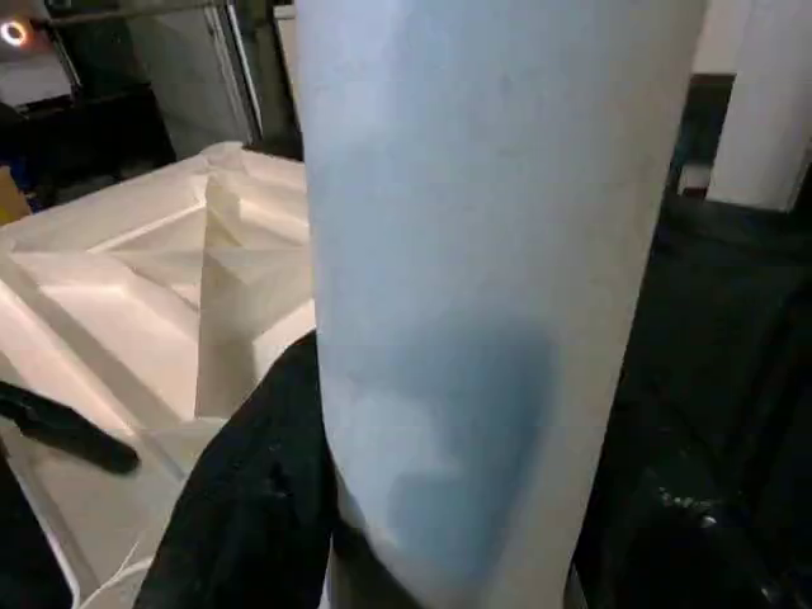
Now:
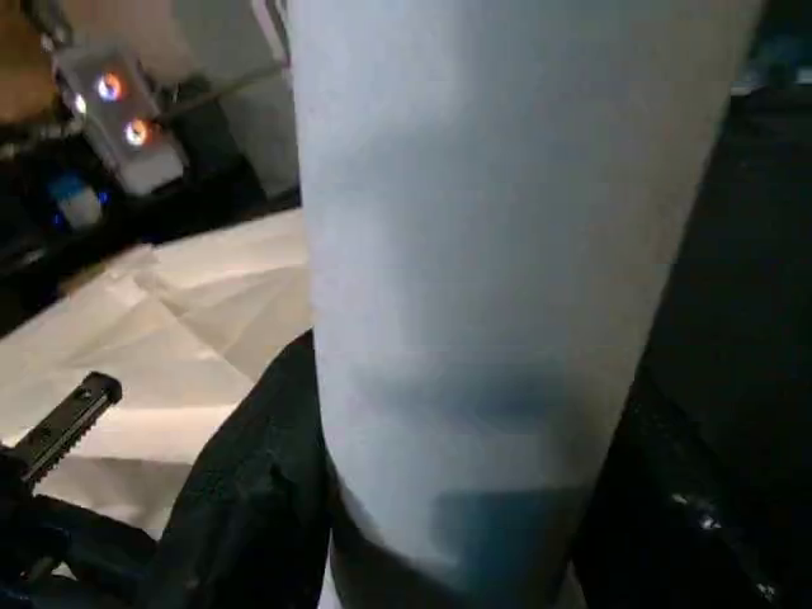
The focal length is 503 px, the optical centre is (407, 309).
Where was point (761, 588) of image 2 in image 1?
on the gripper
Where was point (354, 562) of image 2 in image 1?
on the gripper
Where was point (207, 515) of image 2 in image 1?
on the gripper
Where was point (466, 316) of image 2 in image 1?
out of view
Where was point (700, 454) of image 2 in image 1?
on the gripper
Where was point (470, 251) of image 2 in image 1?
out of view
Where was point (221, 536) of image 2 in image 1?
on the gripper
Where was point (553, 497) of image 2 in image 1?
on the gripper
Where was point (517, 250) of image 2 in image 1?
out of view
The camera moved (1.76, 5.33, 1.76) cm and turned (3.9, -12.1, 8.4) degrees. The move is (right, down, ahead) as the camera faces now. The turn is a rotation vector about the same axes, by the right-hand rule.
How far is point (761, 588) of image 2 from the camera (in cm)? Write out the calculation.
Match in image 1: it moves with the camera, so can't triangulate
Depth: about 5.0 cm
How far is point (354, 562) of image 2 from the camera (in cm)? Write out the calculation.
Match in image 1: it moves with the camera, so can't triangulate
Depth: about 7.0 cm
